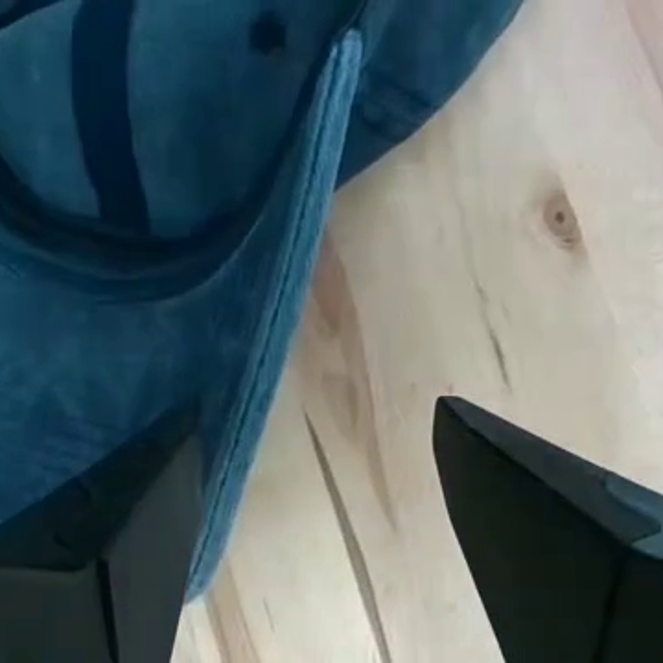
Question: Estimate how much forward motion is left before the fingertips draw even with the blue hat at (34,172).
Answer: Roughly 9.0 cm.

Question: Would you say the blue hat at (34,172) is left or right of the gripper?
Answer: Left.

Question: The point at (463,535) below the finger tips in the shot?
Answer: Yes.

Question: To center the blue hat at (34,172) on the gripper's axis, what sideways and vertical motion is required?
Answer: Left: 8.4 cm, then up: 3.8 cm.

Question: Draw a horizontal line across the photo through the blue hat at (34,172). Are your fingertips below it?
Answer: Yes.

